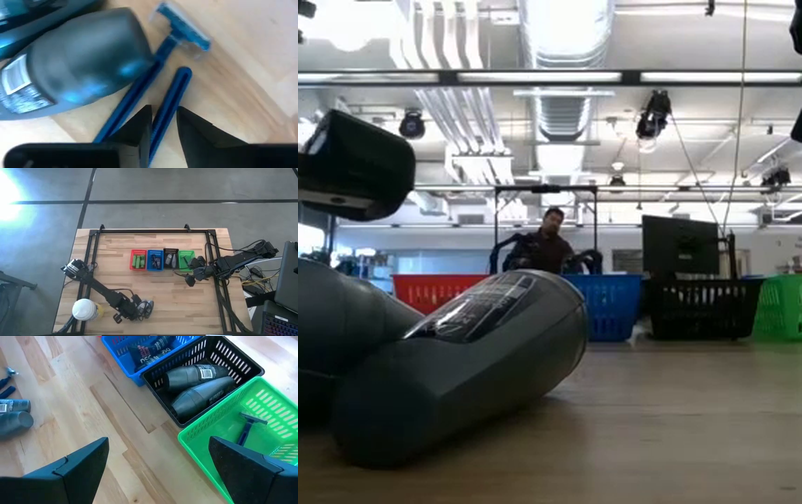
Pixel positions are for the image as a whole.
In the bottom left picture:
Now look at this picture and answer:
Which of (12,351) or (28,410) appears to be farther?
(12,351)

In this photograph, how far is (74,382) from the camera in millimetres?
324

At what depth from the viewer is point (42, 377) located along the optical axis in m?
0.339

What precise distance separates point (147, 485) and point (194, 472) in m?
0.076

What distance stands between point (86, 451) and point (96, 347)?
1.107 ft

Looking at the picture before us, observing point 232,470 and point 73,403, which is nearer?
point 232,470

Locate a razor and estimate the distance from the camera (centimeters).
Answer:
[249,427], 24.0 centimeters

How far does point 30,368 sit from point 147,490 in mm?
378

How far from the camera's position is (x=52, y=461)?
272 mm

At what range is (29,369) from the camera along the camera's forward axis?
0.353 m

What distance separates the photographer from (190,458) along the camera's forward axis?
246mm

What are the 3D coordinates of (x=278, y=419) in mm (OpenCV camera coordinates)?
(193, 0, 222)

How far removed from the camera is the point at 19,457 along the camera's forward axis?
282 mm

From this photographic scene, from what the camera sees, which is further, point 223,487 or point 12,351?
point 12,351

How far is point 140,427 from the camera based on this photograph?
273mm

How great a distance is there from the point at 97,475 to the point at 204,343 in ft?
0.906

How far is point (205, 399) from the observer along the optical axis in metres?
0.230

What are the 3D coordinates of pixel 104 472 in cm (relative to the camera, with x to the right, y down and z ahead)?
(-7.3, 8.9, 25.4)
